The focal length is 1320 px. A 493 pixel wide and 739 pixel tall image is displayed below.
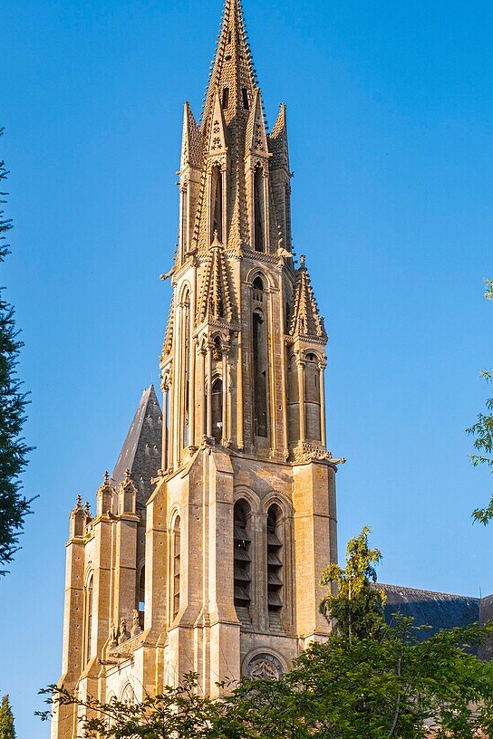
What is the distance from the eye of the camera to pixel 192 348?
52.3 metres

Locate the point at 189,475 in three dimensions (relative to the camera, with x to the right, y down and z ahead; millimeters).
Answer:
(-2089, 3928, 48542)

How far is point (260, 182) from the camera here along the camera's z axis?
5682 centimetres

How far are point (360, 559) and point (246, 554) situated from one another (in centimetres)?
1418

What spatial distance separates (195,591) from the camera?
154ft

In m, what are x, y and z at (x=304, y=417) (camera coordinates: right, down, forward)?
(2.25, 1.86, 51.67)

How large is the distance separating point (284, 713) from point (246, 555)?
3180 centimetres

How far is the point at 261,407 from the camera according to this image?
52.3m

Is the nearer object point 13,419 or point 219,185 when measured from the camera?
point 13,419

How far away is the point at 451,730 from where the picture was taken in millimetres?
17659

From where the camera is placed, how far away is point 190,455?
163ft

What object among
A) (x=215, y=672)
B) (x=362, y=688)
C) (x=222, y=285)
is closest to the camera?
(x=362, y=688)

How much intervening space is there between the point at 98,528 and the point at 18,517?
131 ft

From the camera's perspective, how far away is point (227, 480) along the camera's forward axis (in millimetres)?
48511

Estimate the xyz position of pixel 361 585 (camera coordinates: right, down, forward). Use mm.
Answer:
(3021, 5696, 34719)

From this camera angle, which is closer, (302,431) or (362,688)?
(362,688)

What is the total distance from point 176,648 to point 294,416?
11.1m

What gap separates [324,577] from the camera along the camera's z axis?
37.3 meters

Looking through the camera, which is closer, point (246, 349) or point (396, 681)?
point (396, 681)

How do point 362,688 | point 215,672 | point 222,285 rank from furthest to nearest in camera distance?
point 222,285 > point 215,672 > point 362,688

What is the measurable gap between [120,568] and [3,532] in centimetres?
3908

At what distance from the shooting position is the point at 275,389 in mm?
52011

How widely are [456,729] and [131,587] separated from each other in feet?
129
